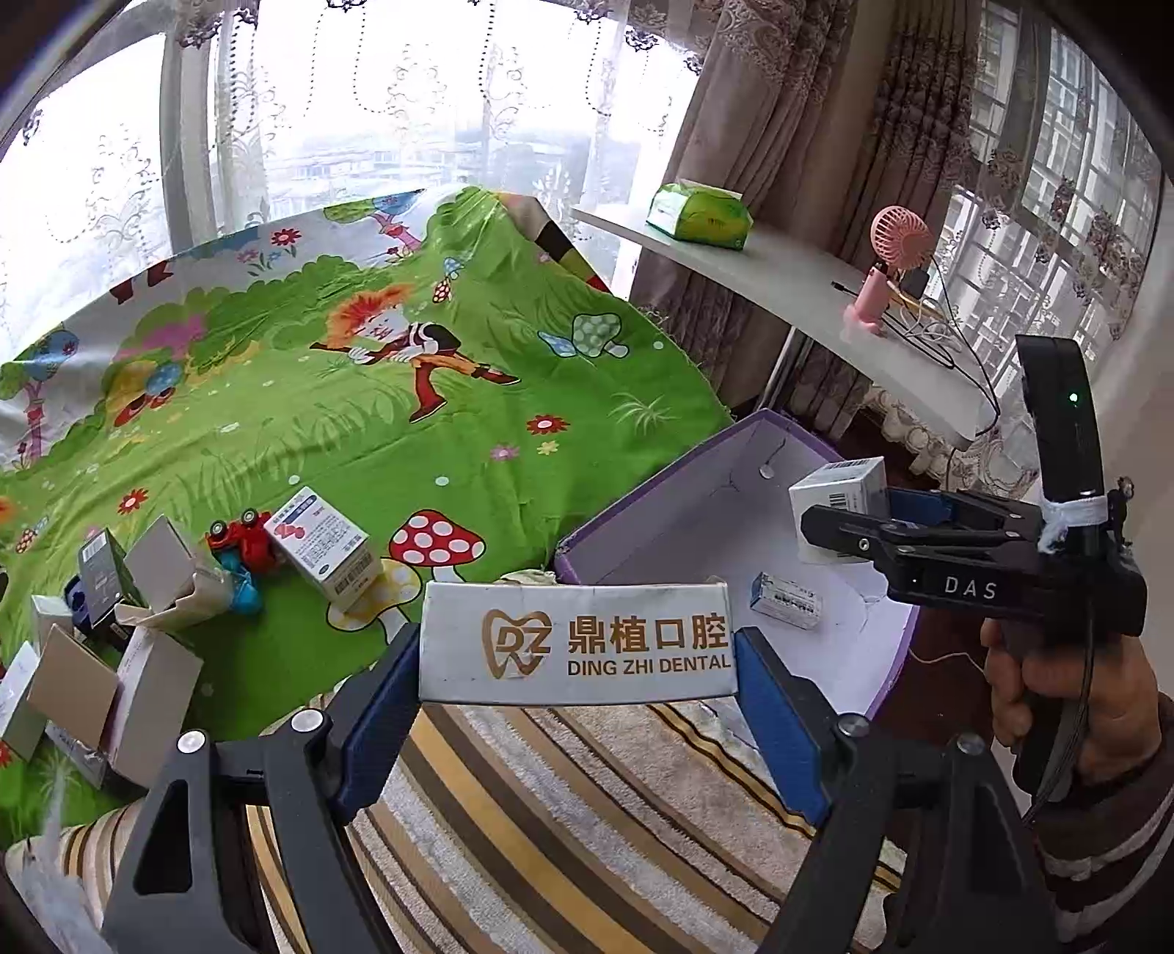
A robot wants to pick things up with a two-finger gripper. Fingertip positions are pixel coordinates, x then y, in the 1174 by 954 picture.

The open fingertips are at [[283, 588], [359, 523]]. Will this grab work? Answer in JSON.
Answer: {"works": true}

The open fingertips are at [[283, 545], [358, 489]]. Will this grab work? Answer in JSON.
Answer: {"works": false, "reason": "finger_hits_object"}

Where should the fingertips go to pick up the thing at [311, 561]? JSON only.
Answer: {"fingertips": [[305, 618], [342, 506]]}

